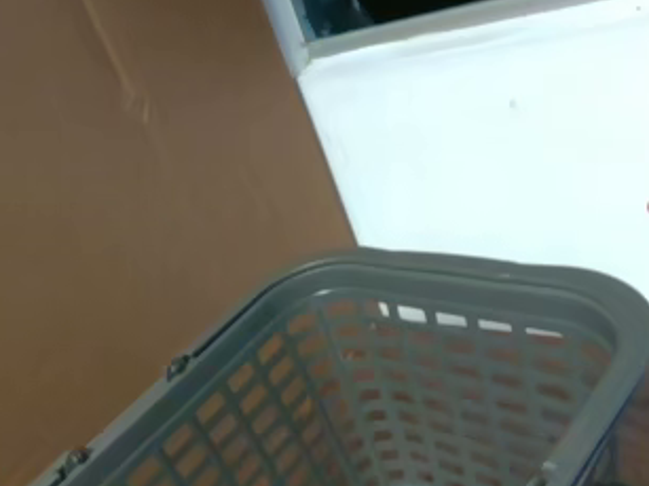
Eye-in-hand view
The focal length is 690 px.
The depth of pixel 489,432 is 21.3 in.
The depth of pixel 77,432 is 23.0 in.
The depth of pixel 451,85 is 28.3 in.
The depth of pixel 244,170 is 29.2 in.
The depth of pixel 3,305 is 20.8 in.
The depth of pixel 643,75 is 24.5 in.
